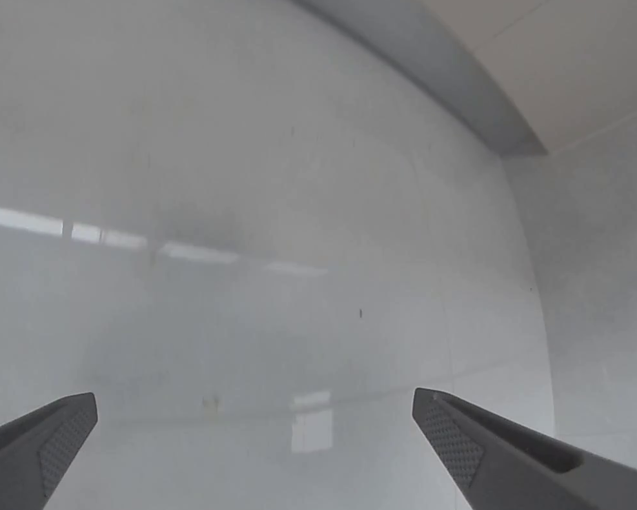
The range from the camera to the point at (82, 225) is 14.1 cm.
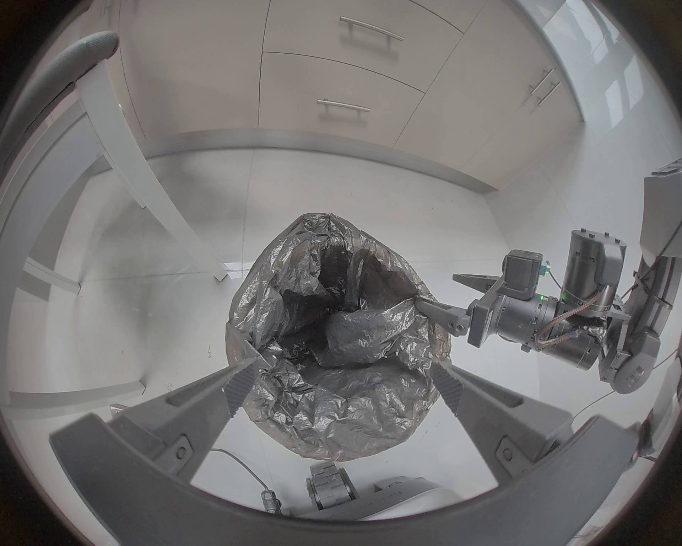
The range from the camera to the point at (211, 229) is 40.6 cm.
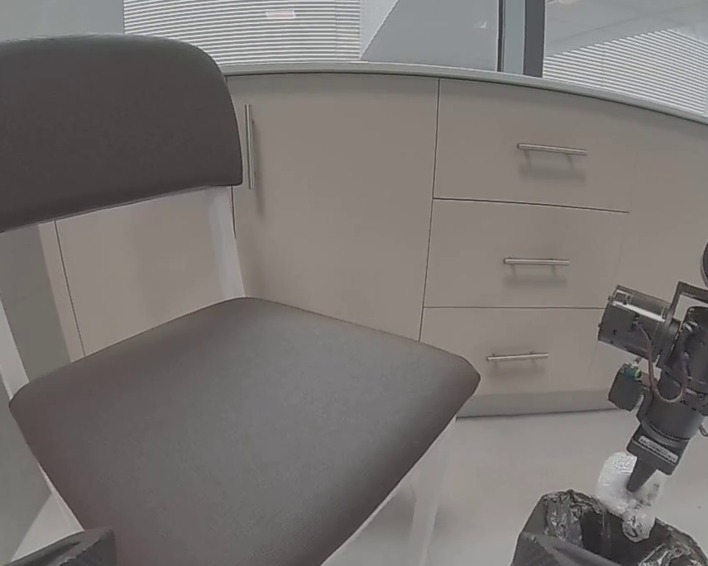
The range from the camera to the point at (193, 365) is 41.1 cm.
